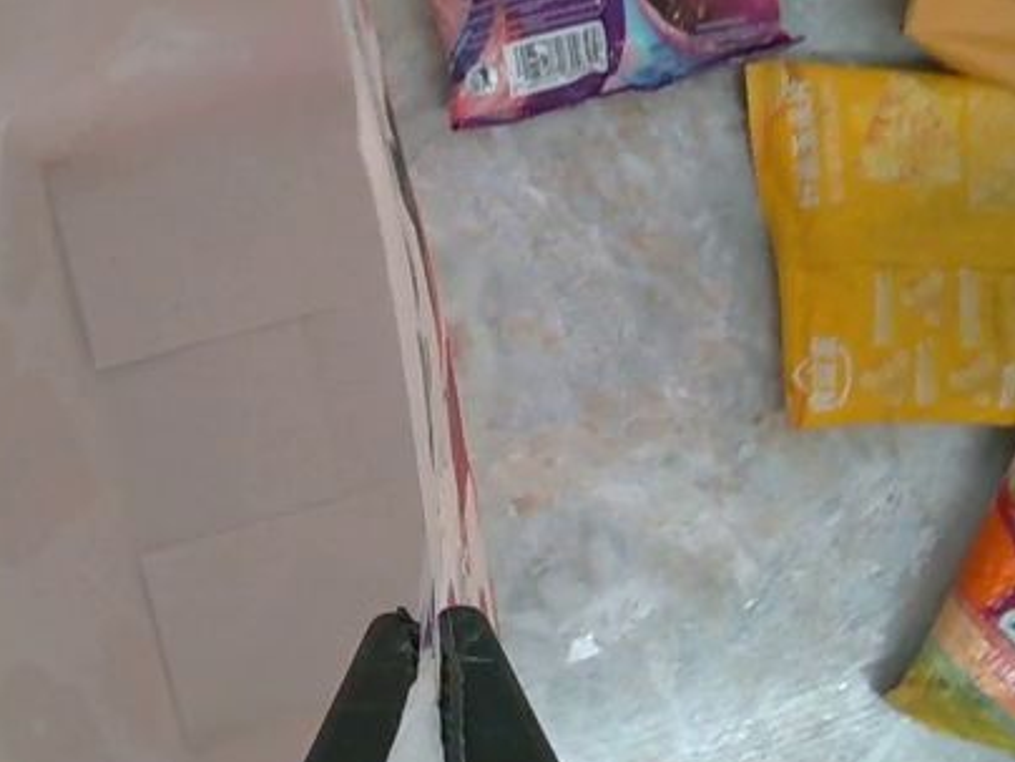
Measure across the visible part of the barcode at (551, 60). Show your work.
Physical span ≈ 3.5 cm
Opposite edges: (508, 72), (605, 47)
Span in pixels = sqrt((605 - 508)^2 + (72 - 47)^2) = 100 px
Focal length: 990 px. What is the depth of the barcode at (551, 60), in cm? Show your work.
Distance = focal length * physical span / span in pixels = 990 * 3.5 / 100 = 34.6 cm
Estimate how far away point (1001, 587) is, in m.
0.342
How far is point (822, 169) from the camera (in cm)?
34.8
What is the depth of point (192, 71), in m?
0.342
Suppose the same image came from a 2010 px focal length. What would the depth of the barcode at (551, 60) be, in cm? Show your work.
Distance = focal length * physical span / span in pixels = 2010 * 3.5 / 100 = 70.3 cm
